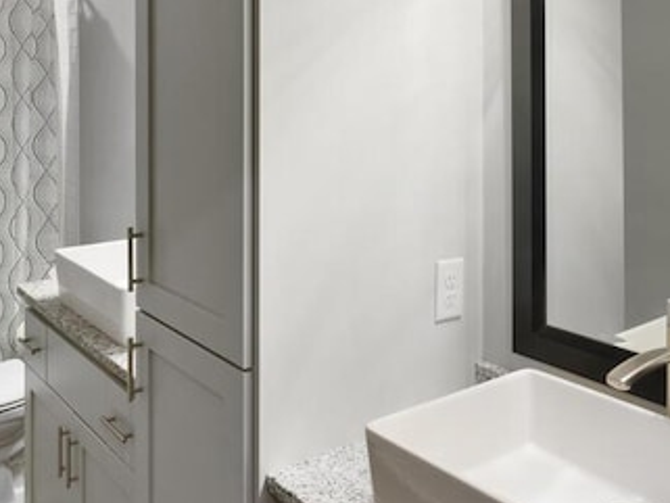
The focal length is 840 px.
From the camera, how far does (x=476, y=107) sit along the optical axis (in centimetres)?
171

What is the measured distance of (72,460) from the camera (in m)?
2.17

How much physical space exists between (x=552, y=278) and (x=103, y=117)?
7.43ft

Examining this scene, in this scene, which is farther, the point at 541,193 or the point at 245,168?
the point at 541,193

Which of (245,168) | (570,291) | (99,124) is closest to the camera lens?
(245,168)

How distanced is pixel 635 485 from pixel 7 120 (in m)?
2.88

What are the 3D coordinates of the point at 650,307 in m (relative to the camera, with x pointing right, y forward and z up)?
(0.53, 1.51, -0.09)

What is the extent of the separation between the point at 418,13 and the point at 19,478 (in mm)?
2447

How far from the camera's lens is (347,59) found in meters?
1.47

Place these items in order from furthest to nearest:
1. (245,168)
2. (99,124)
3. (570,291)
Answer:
(99,124)
(570,291)
(245,168)

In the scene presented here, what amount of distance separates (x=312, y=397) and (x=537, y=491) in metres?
0.40

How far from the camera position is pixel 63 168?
362 cm

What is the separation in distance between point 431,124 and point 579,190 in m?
0.30

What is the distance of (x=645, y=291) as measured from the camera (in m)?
1.51

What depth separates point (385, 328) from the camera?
1.59 meters

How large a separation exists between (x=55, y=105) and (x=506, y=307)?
2462mm

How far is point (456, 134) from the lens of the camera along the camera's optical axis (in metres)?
1.67

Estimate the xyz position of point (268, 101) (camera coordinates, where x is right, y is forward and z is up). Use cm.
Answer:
(-11, 137, 25)

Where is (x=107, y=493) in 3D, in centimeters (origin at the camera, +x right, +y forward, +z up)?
(-55, 199, -58)

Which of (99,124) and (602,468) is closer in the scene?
(602,468)

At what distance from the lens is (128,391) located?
5.89 feet

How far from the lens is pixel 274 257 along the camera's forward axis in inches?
55.6
